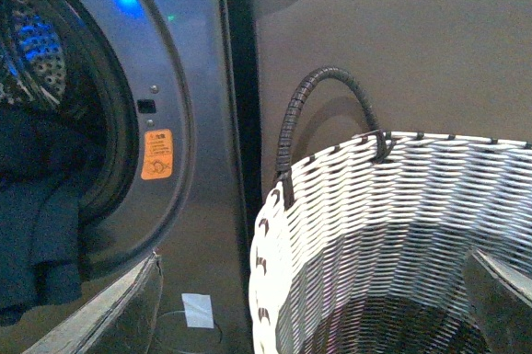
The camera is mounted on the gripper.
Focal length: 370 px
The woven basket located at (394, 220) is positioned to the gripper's right.
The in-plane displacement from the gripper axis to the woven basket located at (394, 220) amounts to 0.112 meters right and 0.151 meters down.
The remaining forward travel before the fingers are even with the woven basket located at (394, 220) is 0.221 meters.
